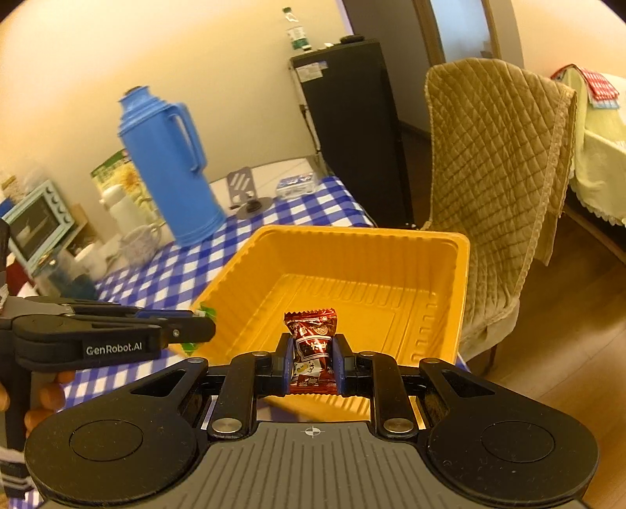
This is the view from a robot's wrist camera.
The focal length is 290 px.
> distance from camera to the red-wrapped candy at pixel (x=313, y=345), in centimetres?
13.8
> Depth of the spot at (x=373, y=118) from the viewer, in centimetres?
87.4
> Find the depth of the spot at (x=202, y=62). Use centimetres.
89.4
